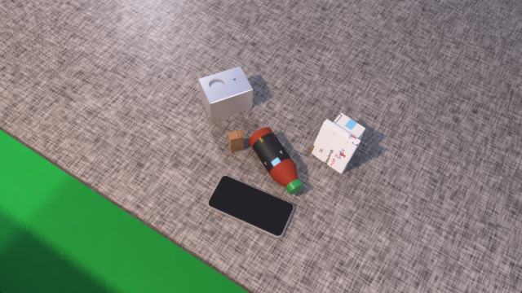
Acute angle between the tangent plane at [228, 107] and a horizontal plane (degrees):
90
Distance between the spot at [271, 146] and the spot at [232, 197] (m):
0.12
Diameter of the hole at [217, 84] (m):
0.03
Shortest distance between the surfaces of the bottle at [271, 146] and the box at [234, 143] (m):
0.01
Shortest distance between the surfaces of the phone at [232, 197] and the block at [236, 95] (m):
0.12
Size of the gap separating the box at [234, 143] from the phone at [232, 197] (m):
0.05
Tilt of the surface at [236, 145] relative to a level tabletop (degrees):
90
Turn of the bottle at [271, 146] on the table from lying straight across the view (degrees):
59
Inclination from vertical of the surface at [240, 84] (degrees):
89
